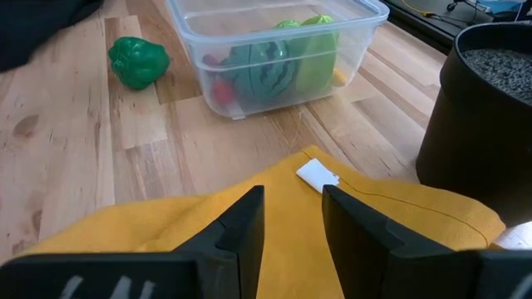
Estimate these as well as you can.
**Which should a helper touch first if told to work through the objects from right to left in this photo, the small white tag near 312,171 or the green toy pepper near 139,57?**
the small white tag

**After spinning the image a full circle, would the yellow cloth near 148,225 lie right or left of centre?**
left

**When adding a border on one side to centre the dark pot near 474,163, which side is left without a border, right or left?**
left

